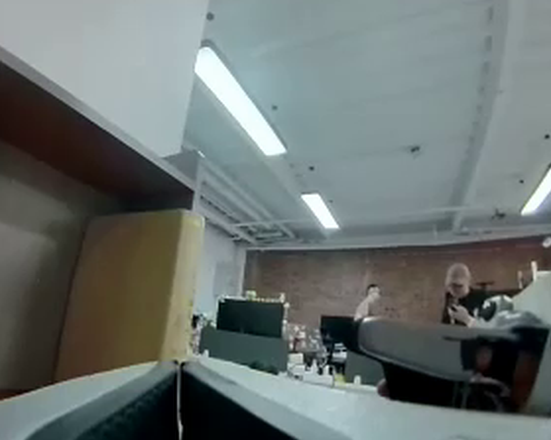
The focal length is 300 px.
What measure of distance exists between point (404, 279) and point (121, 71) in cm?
508.9

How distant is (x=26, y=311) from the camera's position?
0.237 meters

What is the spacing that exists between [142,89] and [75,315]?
377 mm

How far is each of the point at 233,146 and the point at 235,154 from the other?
0.533 feet

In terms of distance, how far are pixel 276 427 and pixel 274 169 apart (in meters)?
3.355

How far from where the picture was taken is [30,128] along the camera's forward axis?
0.682 ft

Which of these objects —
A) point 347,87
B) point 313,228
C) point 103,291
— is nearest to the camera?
point 103,291

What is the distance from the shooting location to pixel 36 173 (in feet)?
0.850

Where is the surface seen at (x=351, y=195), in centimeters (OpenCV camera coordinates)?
(102.8, -32.8, 416.4)

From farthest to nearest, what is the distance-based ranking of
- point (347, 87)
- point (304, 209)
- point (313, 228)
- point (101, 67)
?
point (313, 228) → point (304, 209) → point (347, 87) → point (101, 67)

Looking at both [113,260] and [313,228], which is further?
[313,228]

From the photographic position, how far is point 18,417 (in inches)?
1.92

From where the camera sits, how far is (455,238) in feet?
15.453

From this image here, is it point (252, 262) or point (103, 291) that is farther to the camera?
point (252, 262)

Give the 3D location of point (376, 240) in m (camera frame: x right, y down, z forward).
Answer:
(1.643, 0.328, 4.969)

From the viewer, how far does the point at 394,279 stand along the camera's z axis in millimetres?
4824

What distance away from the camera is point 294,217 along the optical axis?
16.039 ft

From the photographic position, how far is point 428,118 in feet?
8.779

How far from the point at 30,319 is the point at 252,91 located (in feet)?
8.100

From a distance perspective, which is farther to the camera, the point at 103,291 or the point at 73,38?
the point at 73,38

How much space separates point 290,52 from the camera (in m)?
2.032

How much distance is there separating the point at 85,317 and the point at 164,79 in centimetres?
44.1

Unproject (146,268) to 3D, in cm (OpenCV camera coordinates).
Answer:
(-12.4, 4.8, 26.9)
